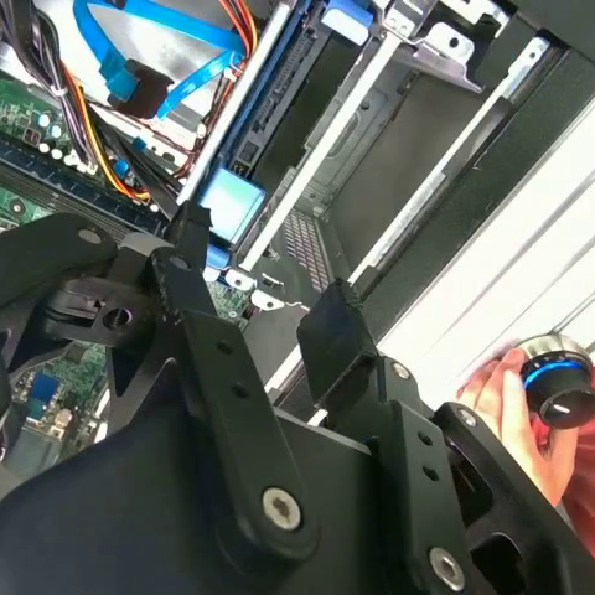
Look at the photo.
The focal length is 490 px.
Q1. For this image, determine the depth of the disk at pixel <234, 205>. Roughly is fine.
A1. About 20 cm.

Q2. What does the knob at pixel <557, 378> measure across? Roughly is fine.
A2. About 5 cm.

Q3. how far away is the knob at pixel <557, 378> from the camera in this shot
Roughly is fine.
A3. About 39 cm.

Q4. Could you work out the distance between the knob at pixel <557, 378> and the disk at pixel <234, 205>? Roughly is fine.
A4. About 33 cm.

